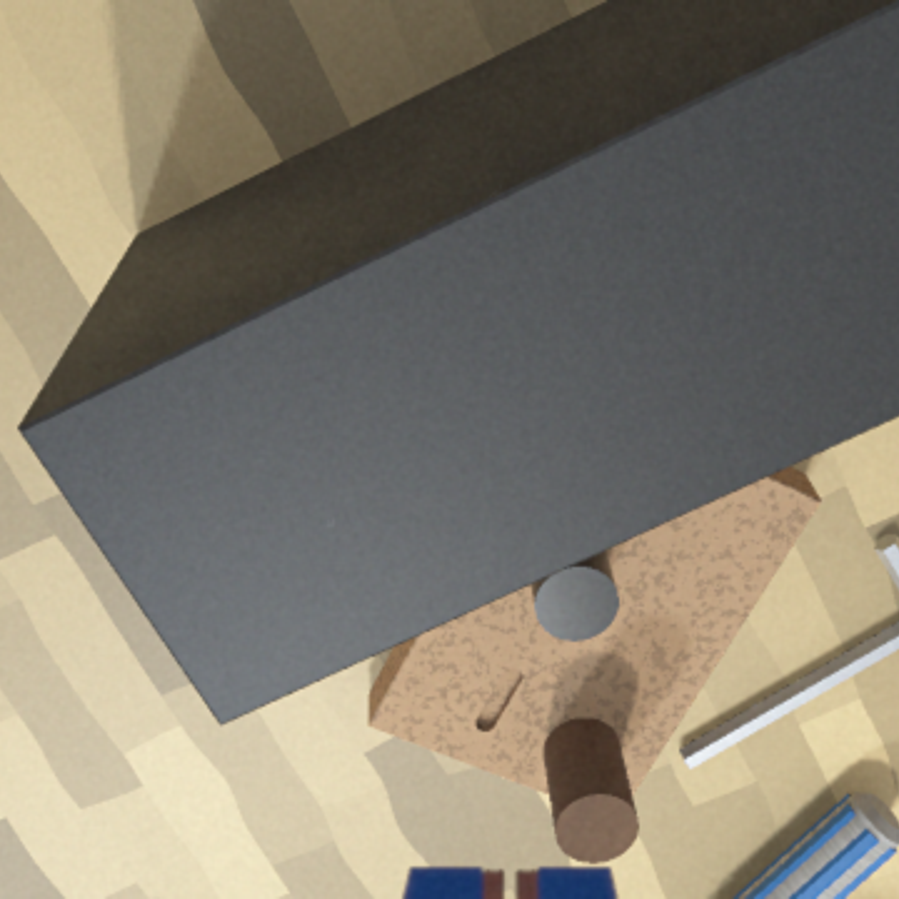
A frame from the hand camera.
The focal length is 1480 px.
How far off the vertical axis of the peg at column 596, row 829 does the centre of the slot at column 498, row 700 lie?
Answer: Approximately 1.1 inches
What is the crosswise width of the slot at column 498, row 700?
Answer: Approximately 0.2 inches
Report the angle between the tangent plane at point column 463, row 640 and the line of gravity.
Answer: Approximately 90 deg
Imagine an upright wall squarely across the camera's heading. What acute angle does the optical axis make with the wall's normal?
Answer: Approximately 66 deg
